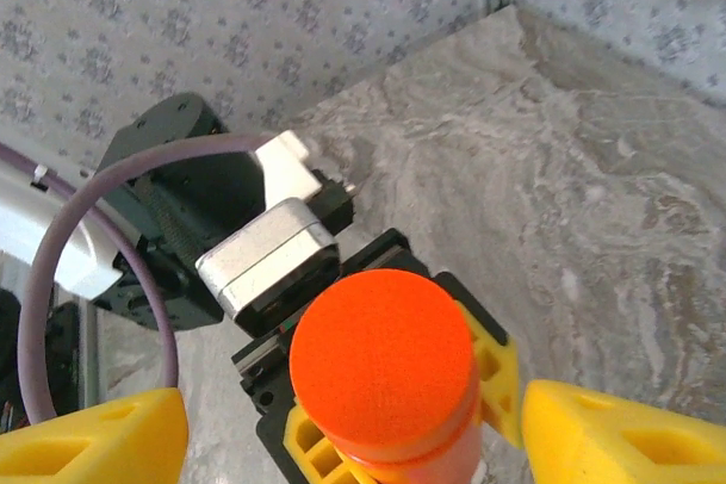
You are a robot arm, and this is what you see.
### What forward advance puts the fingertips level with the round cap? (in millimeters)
22

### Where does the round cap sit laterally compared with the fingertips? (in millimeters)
8 right

